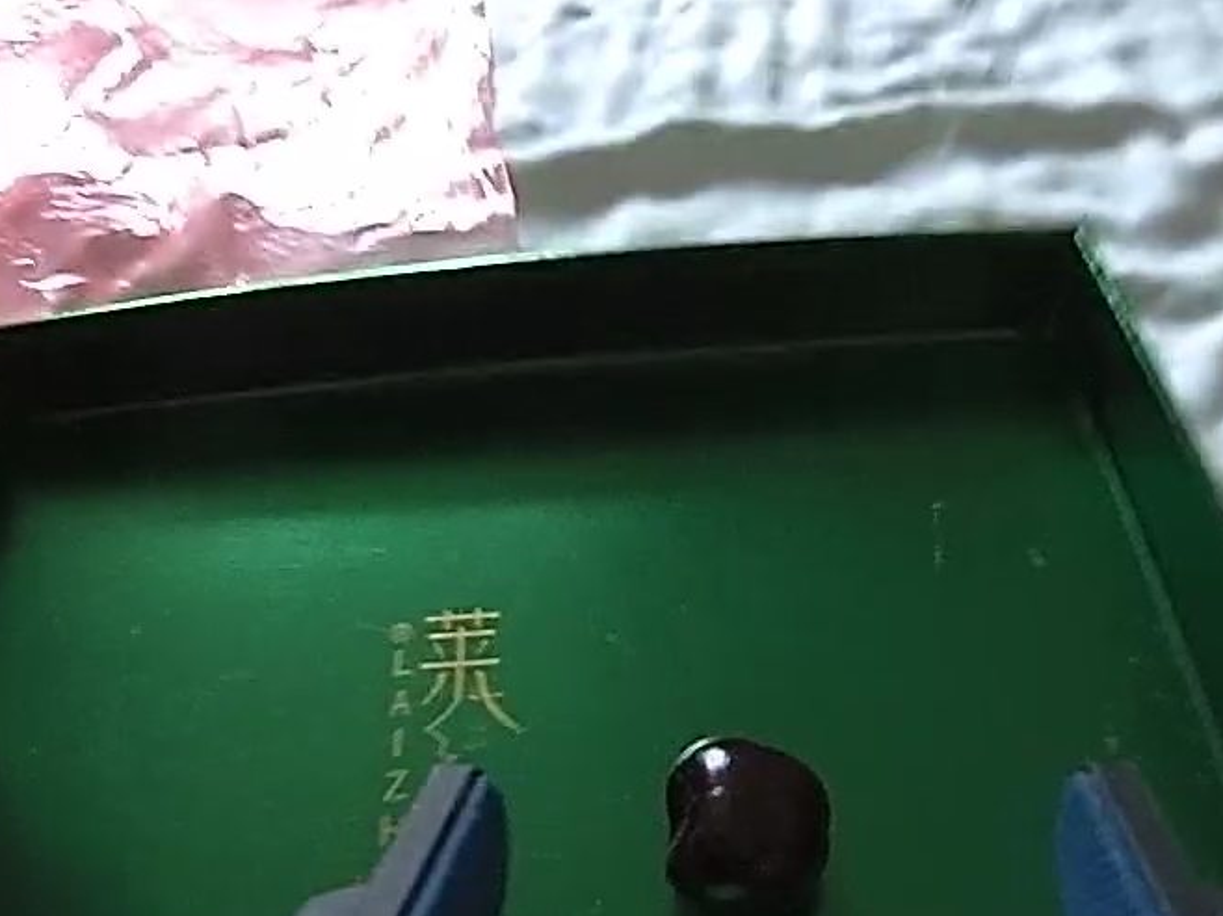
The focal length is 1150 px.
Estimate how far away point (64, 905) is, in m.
0.177
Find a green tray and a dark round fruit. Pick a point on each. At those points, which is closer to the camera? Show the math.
Green tray: at (164, 636), depth ≈ 22.1 cm
Dark round fruit: at (748, 822), depth ≈ 17.7 cm
Depths: 17.7 < 22.1
Answer: dark round fruit
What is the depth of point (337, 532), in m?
0.242
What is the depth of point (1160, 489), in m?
0.237
